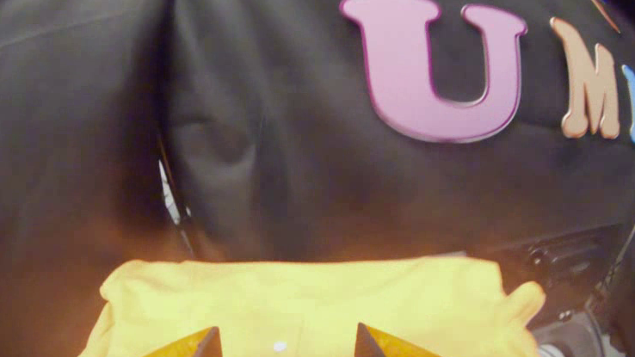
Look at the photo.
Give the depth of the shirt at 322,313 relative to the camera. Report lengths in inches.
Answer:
8 inches
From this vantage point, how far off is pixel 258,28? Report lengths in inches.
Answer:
15 inches
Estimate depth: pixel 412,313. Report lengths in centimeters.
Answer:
20 centimeters
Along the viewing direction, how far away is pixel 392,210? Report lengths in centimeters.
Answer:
54 centimeters
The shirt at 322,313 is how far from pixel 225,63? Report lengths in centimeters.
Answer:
42 centimeters
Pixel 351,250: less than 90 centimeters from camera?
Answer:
Yes
